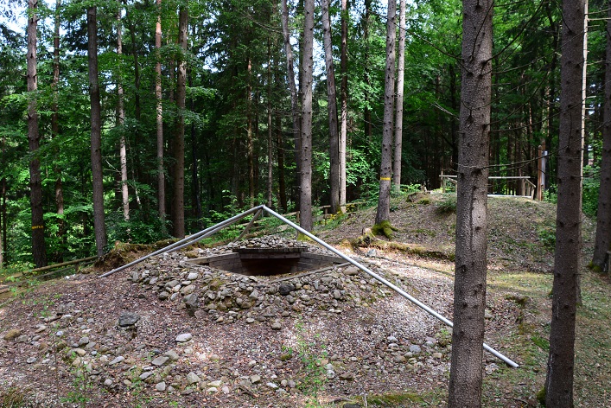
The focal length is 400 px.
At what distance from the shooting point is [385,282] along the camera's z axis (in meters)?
6.04

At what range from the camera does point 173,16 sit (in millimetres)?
14549

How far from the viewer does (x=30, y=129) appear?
12298mm

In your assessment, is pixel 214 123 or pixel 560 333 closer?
pixel 560 333

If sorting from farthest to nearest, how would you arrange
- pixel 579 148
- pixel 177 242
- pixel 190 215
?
pixel 190 215, pixel 177 242, pixel 579 148

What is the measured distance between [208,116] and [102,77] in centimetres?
748

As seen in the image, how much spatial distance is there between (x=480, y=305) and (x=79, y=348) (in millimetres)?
5335

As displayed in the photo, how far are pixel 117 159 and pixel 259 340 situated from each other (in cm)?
1294

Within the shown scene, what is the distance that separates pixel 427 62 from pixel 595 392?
20.6 meters

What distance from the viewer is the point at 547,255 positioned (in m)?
11.2

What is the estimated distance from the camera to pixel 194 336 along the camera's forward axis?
236 inches

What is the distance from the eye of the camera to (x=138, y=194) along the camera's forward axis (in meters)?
16.1

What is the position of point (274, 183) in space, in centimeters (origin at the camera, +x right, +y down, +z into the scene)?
(-204, -135, 2631)

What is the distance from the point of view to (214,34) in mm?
19968

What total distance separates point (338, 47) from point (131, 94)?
1022 centimetres

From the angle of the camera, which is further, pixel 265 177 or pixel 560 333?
pixel 265 177

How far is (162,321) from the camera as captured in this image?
20.8 ft

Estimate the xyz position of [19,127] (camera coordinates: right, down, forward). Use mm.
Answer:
(-10351, -2778, 14483)

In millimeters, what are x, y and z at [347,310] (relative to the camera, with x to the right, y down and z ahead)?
(702, 1766, 6747)

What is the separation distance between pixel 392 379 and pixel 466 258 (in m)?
2.56

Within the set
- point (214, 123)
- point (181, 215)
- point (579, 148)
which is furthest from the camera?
point (214, 123)

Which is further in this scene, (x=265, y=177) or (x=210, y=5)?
(x=265, y=177)

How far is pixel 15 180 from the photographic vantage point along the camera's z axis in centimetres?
1728
